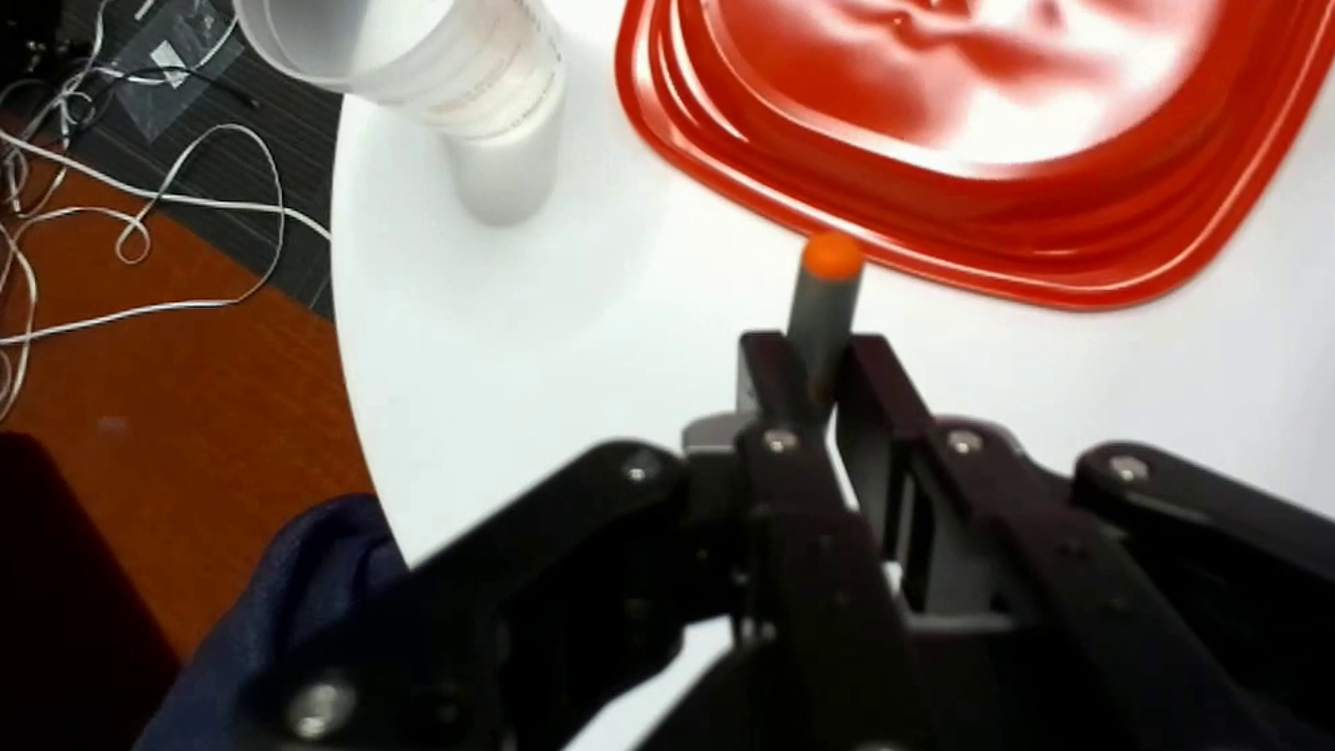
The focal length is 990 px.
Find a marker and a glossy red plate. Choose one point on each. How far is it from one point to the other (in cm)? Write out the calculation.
Marker: at (830, 272), depth: about 15.5 cm
Glossy red plate: at (991, 7), depth: about 34.5 cm
Difference across the image: about 13.5 cm
Depth difference = 34.5 - 15.5 = 19.0 cm
Straight-line distance = sqrt(difference across the image^2 + depth difference^2) = sqrt(13.5^2 + 19.0^2) = 23.3 cm
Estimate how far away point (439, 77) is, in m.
0.332
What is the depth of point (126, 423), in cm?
135.5
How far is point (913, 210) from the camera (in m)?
0.353
